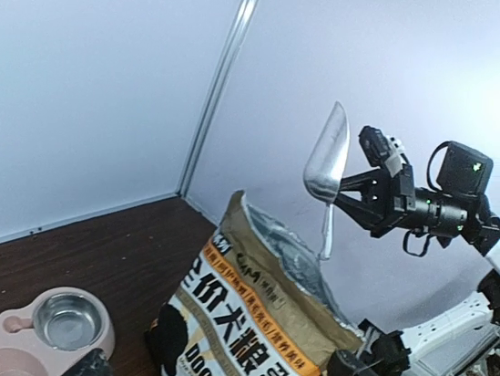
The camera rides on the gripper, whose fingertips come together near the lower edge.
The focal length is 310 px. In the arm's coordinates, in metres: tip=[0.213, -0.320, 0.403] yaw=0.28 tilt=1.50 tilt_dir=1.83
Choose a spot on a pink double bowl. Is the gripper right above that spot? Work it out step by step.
Pink double bowl: at (42, 338)
Going straight down, the gripper lands: below the image
Gap right in the image ≈ -0.172 m
Gap up in the image ≈ 0.194 m
Image right, in the arm's axes = (cos(yaw), sin(yaw)) = (cos(0.28), sin(0.28)) = (0.961, 0.276)
Image up, in the arm's axes = (-sin(yaw), cos(yaw)) = (-0.276, 0.961)
Move = gap right * image right + gap up * image up = -0.172 * (0.961, 0.276) + 0.194 * (-0.276, 0.961) = (-0.219, 0.139) m
New position = tip + move = (0.213, -0.320) + (-0.219, 0.139) = (-0.006, -0.181) m
Distance to move = sqrt((-0.219)^2 + 0.139^2) = 0.259 m
Lined up (within 0.02 m)? 0.259 >= 0.02, so no
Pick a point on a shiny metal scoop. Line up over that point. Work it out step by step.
Shiny metal scoop: at (328, 160)
Going straight down, the gripper lands: below the image
Gap right in the image ≈ 0.112 m
Gap up in the image ≈ 0.244 m
Image right, in the arm's axes = (cos(yaw), sin(yaw)) = (cos(0.28), sin(0.28)) = (0.961, 0.276)
Image up, in the arm's axes = (-sin(yaw), cos(yaw)) = (-0.276, 0.961)
Move = gap right * image right + gap up * image up = 0.112 * (0.961, 0.276) + 0.244 * (-0.276, 0.961) = (0.040, 0.265) m
New position = tip + move = (0.213, -0.320) + (0.040, 0.265) = (0.253, -0.055) m
Distance to move = sqrt(0.040^2 + 0.265^2) = 0.268 m
Lined up already (within 0.02 m)? 0.268 >= 0.02, so no
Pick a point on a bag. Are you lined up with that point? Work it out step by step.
Bag: at (247, 335)
Going straight down, the gripper lands: below the image
Gap right in the image ≈ 0.087 m
Gap up in the image ≈ 0.156 m
Image right, in the arm's axes = (cos(yaw), sin(yaw)) = (cos(0.28), sin(0.28)) = (0.961, 0.276)
Image up, in the arm's axes = (-sin(yaw), cos(yaw)) = (-0.276, 0.961)
Move = gap right * image right + gap up * image up = 0.087 * (0.961, 0.276) + 0.156 * (-0.276, 0.961) = (0.041, 0.174) m
New position = tip + move = (0.213, -0.320) + (0.041, 0.174) = (0.254, -0.146) m
Distance to move = sqrt(0.041^2 + 0.174^2) = 0.179 m
Lined up (within 0.02 m)? 0.179 >= 0.02, so no
